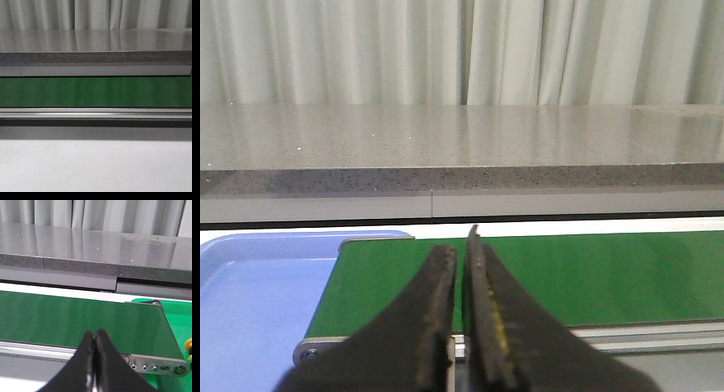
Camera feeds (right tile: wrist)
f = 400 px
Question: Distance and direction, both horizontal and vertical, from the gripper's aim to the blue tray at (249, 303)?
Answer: Left: 8.8 inches; down: 8.1 inches

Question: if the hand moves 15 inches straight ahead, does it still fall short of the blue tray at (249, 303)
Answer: No

